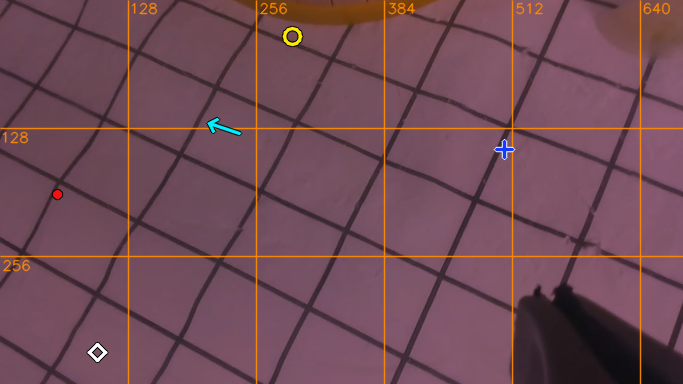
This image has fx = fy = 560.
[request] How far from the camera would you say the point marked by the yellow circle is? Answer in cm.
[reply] roughly 30.2 cm
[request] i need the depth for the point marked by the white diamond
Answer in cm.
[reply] roughly 26.1 cm
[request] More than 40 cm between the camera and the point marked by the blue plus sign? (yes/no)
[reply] no
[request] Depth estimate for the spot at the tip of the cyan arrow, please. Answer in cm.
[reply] roughly 29.2 cm
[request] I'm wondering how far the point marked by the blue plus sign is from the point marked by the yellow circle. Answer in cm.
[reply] roughly 12.6 cm
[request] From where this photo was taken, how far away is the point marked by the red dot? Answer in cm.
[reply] roughly 29.0 cm
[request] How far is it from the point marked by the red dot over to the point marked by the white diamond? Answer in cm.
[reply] roughly 8.6 cm
